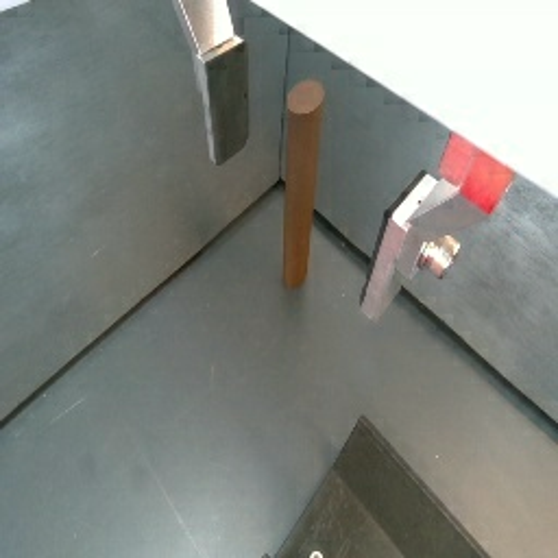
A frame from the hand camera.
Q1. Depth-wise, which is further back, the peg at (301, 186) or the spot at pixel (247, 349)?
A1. spot at pixel (247, 349)

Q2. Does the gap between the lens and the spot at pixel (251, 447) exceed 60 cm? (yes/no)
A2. No.

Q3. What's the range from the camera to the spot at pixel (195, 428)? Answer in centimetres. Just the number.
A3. 28.4

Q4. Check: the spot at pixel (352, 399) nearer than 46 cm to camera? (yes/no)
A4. Yes.

